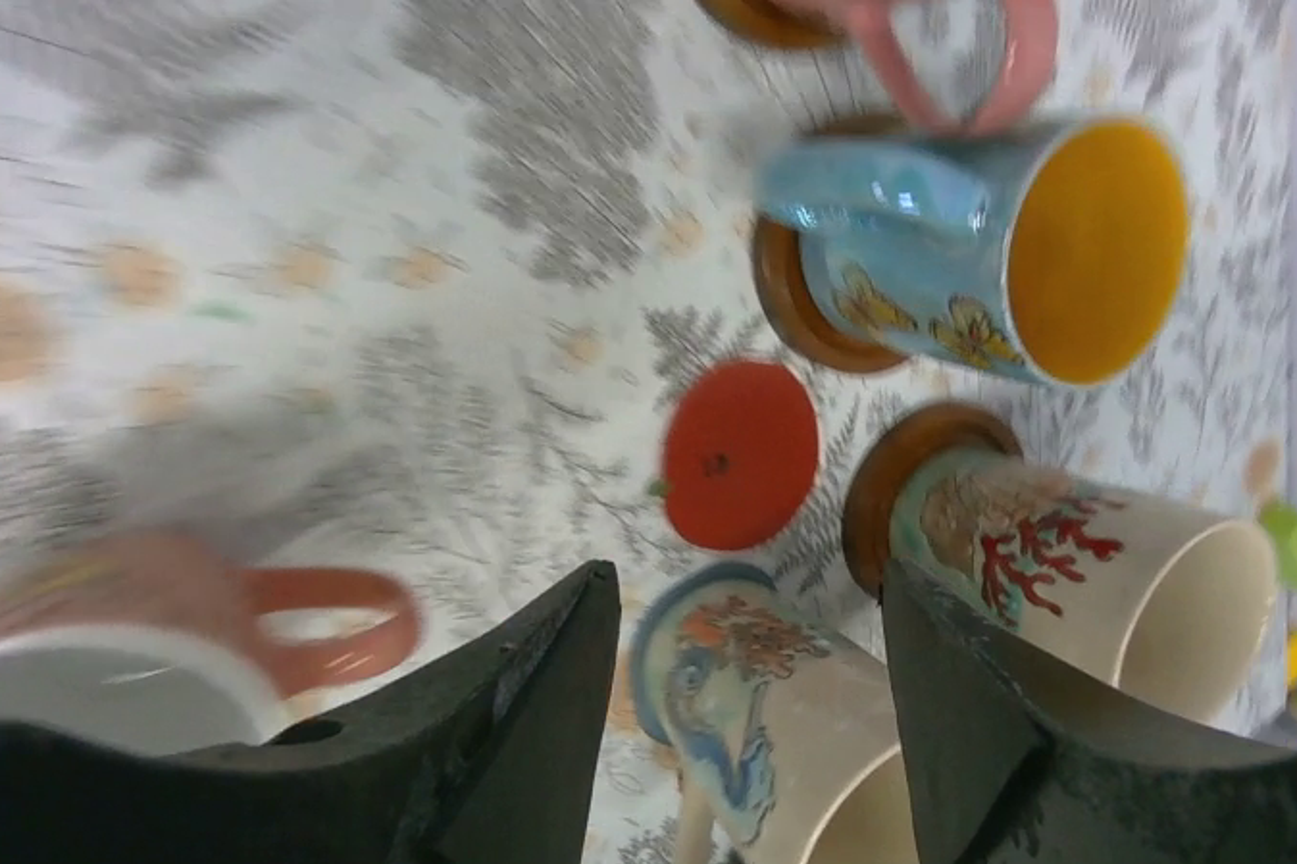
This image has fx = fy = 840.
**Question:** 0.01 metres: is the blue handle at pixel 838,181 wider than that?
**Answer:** yes

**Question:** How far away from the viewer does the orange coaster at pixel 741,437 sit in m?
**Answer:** About 0.356 metres.

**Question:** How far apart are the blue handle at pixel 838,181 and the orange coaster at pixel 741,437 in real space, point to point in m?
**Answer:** Straight line: 0.130 metres.

